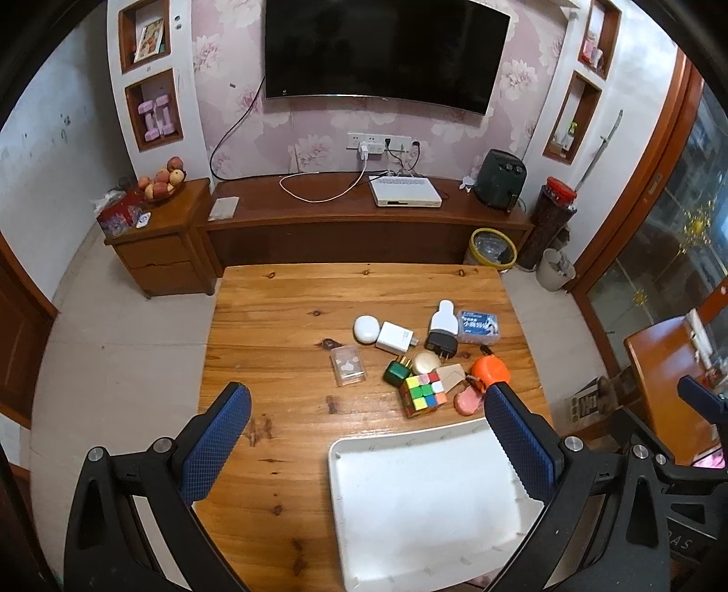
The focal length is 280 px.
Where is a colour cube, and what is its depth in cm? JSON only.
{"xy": [423, 393], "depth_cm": 40.0}
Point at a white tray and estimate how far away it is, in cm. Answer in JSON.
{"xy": [433, 508], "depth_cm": 33.7}
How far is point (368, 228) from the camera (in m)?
1.255
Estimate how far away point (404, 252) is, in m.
1.422
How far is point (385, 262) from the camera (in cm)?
146.4
